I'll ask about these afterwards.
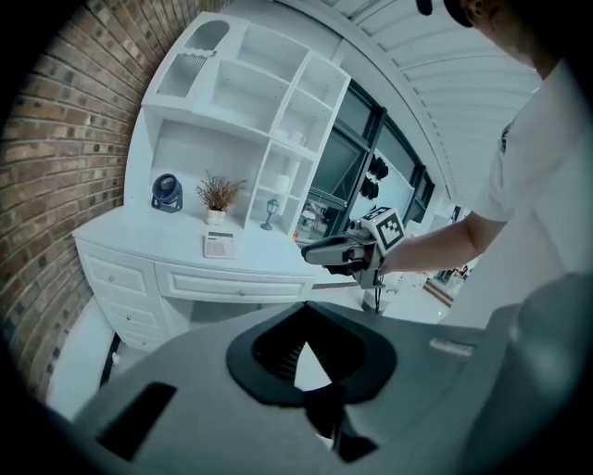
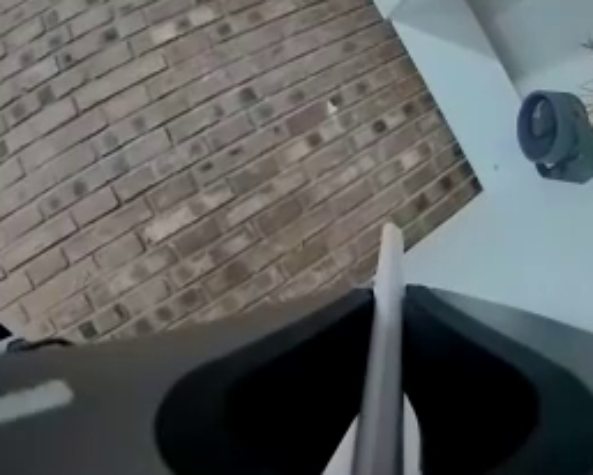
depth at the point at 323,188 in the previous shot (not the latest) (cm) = 165
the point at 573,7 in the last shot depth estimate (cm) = 47
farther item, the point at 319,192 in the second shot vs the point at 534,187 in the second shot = point at 319,192 in the second shot
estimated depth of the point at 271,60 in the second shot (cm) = 82
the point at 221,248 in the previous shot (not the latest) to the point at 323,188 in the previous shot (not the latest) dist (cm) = 146
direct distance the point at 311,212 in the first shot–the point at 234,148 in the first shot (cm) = 110
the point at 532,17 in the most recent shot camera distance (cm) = 58
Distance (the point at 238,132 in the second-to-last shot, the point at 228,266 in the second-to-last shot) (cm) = 74
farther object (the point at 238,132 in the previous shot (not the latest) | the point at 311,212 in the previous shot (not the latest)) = point at 311,212 in the previous shot (not the latest)
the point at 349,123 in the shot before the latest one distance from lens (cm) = 138
